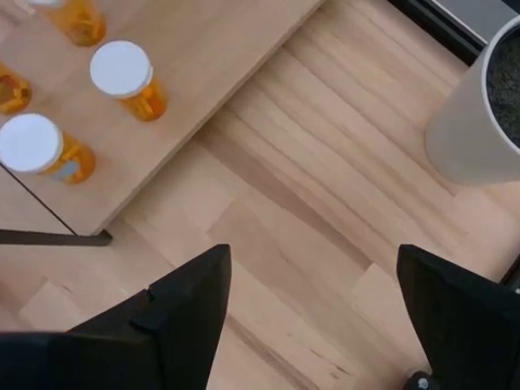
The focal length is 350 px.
### If you subtract the horizontal image position of the white cap at (120, 64) from that of the orange medicine bottle at (39, 151), measured from the left edge, is the result positive?
No

### Turn this picture upside down. Is the orange medicine bottle at (39, 151) then on the left or right of the white cap at (120, 64)?
Right

### Suppose the image is mirrored so that its top and bottom trade places. Is the plant pot at (475, 155) then on the left or right side?
Right

